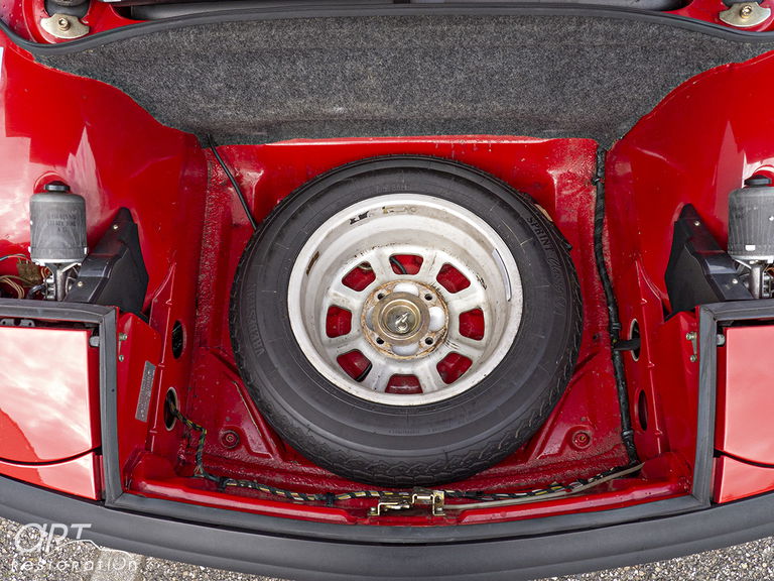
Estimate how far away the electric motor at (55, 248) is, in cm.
100.0
